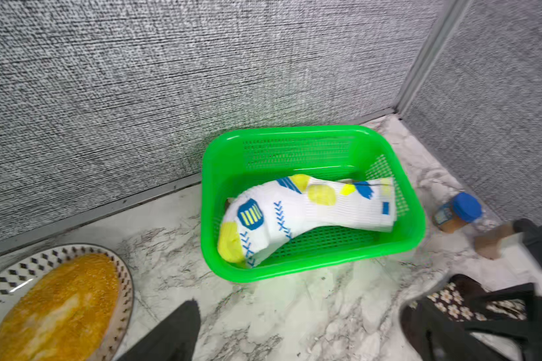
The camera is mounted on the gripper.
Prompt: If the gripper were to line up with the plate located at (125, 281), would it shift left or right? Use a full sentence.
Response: The plate located at (125, 281) is positioned to the gripper's left.

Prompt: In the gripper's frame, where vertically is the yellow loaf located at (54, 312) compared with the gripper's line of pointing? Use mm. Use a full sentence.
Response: The gripper-frame vertical offset from the gripper line to the yellow loaf located at (54, 312) comes out to 155mm down.

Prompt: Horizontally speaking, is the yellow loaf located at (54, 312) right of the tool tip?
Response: no

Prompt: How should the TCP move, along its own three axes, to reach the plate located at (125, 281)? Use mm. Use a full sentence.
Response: In the end effector's own frame, reaching the plate located at (125, 281) takes a move of 261mm left, 177mm down and 168mm forward.

